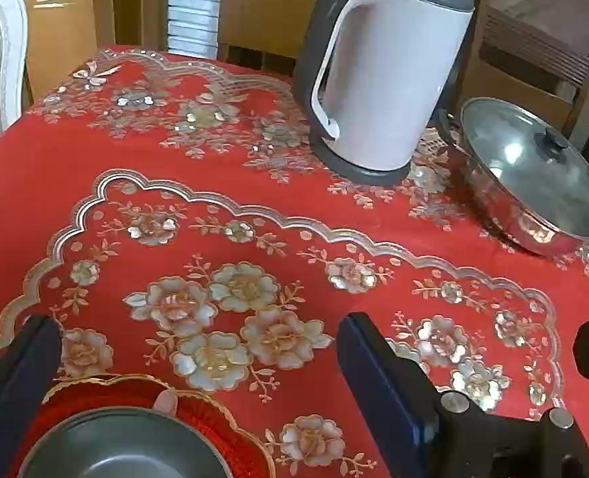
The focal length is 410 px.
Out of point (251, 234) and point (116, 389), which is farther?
point (251, 234)

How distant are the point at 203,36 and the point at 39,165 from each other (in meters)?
0.75

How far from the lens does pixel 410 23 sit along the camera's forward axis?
13.47 inches

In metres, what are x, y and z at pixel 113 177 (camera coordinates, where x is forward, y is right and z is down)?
(0.417, -0.196, -0.067)

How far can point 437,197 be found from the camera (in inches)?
20.25

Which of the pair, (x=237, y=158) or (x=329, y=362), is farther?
(x=237, y=158)

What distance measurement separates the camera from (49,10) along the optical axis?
0.85m

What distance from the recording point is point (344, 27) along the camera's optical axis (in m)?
0.39

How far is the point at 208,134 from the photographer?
0.50 m

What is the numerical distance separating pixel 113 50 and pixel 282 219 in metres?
0.44

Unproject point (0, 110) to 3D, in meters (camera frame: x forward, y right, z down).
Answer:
(0.609, -0.545, -0.242)

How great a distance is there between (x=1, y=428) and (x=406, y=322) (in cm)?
36.5

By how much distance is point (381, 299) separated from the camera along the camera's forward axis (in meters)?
0.40

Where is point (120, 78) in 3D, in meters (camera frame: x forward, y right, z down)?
(0.541, -0.251, -0.239)

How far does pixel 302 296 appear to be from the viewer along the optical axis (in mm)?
378

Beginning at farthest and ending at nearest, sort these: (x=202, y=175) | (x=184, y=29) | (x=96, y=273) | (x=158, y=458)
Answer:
(x=184, y=29)
(x=202, y=175)
(x=96, y=273)
(x=158, y=458)

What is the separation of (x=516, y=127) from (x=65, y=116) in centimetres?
65.8

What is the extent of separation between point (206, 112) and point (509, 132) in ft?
1.50

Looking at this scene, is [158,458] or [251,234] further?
[251,234]

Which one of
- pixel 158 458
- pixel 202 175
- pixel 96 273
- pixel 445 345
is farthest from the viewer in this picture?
pixel 202 175

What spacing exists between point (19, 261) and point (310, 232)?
0.956 ft

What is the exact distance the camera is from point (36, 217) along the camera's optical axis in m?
0.36

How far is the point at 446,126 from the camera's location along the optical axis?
48.3 centimetres
